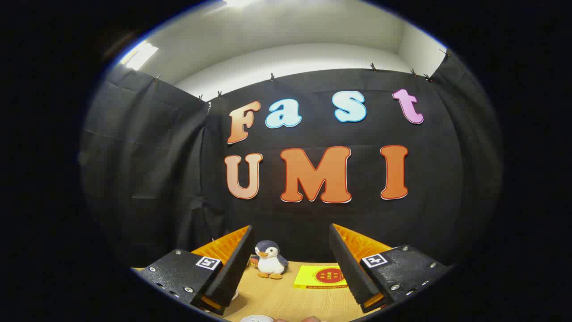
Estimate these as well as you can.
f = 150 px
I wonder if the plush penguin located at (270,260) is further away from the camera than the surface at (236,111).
nope

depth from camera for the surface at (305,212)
72.3 cm

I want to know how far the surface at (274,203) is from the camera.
80.0 cm

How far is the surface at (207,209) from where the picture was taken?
95.9 cm

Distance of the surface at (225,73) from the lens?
129.5 cm

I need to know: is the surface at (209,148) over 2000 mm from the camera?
nope

